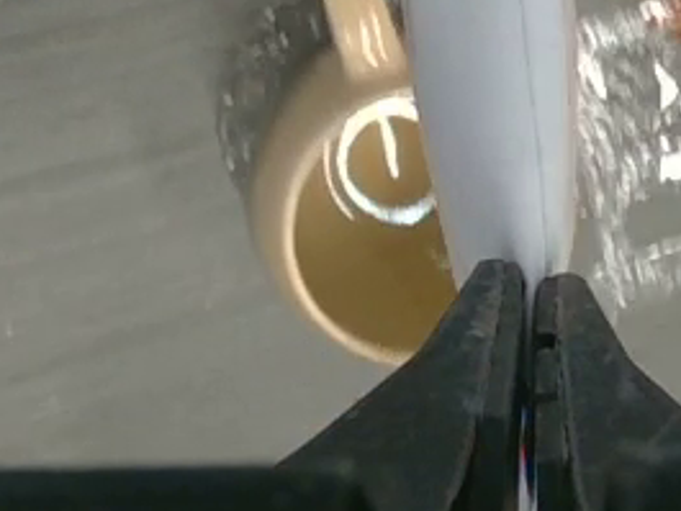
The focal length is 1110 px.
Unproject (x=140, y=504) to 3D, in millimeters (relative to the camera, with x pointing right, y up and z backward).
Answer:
(-6, -7, -35)

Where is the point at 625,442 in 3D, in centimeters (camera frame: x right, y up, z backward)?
(2.1, -1.4, -8.2)

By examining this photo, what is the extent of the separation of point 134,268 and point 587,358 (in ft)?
1.083

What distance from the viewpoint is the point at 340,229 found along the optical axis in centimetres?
38.3

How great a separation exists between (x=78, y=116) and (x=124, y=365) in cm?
9.5

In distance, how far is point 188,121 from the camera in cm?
40.0

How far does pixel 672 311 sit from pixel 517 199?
0.317 m

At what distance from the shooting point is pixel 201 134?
402mm

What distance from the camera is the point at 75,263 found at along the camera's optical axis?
0.415m

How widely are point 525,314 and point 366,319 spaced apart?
0.747ft

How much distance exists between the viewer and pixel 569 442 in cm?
8.2

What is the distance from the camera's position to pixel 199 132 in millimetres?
402

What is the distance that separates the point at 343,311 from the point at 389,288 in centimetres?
3.3

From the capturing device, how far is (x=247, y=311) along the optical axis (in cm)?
42.8

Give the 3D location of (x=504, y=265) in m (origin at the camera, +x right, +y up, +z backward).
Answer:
(0.020, -0.001, -0.133)

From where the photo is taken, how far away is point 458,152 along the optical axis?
16.5 cm

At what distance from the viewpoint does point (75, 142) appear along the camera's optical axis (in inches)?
15.70
